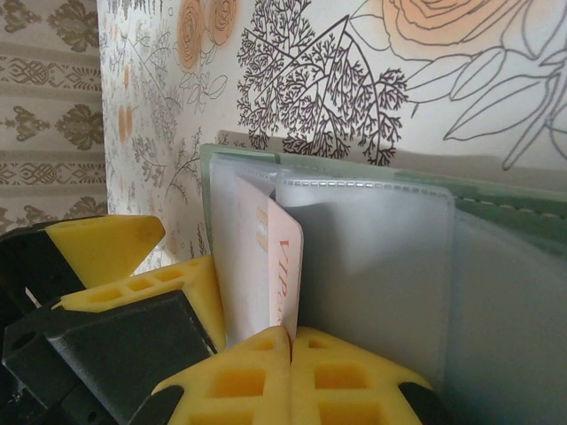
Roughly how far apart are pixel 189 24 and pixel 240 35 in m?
0.06

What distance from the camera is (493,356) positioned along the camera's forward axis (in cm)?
6.2

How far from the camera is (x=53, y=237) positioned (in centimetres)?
18.6

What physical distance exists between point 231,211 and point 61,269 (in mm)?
121

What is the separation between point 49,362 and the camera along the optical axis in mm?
94

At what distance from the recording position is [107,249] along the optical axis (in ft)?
0.67

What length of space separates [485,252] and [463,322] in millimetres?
15

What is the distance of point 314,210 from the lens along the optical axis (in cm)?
9.8

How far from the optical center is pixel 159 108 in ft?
0.77

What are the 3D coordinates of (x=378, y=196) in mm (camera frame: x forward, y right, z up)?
(80, 21, 4)

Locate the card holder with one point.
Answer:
(354,168)

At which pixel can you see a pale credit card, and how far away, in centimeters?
[285,266], 9.5 centimeters

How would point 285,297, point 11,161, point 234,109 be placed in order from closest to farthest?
1. point 285,297
2. point 234,109
3. point 11,161

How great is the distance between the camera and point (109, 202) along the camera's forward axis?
1.586 feet

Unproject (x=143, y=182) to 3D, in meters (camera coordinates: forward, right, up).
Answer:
(0.291, -0.120, 0.025)

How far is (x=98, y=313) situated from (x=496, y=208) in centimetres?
10.5

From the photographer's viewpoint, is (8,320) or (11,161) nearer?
(8,320)

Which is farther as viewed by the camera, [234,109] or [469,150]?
[234,109]

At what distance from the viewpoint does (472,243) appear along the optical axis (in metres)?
0.06
